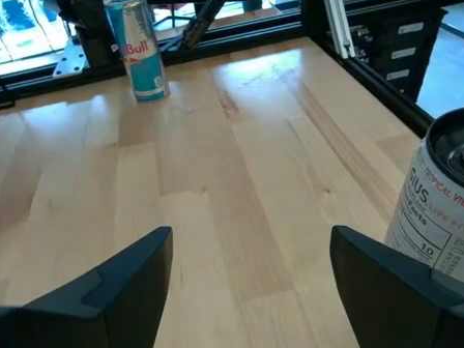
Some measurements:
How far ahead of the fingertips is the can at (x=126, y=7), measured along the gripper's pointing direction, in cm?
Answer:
34.5 centimetres
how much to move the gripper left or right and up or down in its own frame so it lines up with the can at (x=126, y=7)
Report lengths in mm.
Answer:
left by 118 millimetres, then up by 115 millimetres
